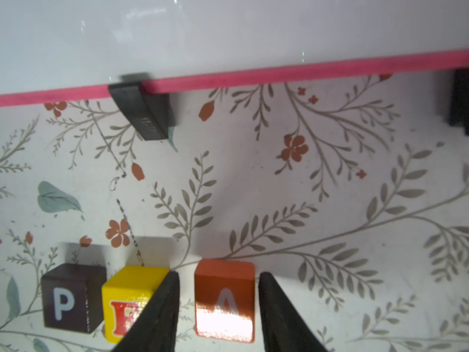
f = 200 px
Query: Suppose the block at 224,280 gets carried past the cube at 128,290 to its far side. Would it go left or right across the image?
Result: left
Query: If the cube at 128,290 slid straight toward the gripper, which way would it move across this image, right or left?
Result: right
